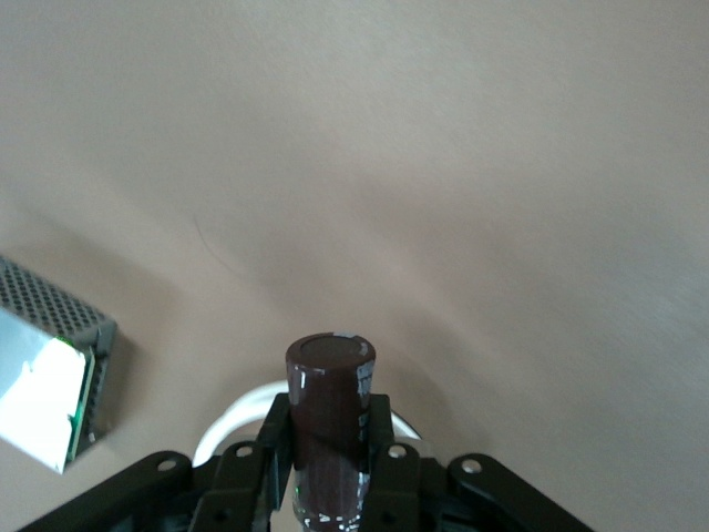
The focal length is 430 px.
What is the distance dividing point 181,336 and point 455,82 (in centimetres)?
21.8

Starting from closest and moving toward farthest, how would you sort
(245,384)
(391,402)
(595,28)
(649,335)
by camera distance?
(595,28) < (649,335) < (391,402) < (245,384)

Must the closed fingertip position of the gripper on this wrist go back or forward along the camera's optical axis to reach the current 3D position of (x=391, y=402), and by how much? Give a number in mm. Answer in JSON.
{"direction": "forward", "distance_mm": 84}

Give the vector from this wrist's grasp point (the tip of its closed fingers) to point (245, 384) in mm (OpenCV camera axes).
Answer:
(-61, 9, 107)

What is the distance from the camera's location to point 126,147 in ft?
0.81

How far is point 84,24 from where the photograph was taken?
0.23m

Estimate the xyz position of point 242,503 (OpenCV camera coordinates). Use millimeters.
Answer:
(-24, 49, 90)

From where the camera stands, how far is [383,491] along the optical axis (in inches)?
3.77

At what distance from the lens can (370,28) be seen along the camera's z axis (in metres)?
0.20

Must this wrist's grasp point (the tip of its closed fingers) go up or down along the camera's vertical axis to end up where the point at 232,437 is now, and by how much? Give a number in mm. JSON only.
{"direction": "down", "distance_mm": 47}

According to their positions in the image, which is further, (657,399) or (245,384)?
(245,384)

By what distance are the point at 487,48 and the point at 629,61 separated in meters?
0.06

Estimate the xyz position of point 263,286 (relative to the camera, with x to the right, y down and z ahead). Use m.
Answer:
(-0.055, 0.009, 0.249)

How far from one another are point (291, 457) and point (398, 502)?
0.225 ft

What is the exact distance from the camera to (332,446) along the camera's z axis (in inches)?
5.27

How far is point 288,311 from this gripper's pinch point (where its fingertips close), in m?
0.10

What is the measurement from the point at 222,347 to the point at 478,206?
0.17 meters

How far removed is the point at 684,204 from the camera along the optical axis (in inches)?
7.40

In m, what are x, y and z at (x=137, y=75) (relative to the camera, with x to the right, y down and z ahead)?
(-0.121, -0.107, 0.234)

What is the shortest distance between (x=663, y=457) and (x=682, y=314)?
0.08m

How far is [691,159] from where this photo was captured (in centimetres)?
18.3

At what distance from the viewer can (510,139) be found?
0.20 metres

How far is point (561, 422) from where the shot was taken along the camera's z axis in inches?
8.96

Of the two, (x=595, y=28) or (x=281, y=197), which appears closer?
(x=595, y=28)

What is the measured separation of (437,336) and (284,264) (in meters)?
0.09

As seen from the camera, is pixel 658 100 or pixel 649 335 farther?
pixel 649 335

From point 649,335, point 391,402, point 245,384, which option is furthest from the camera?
point 245,384
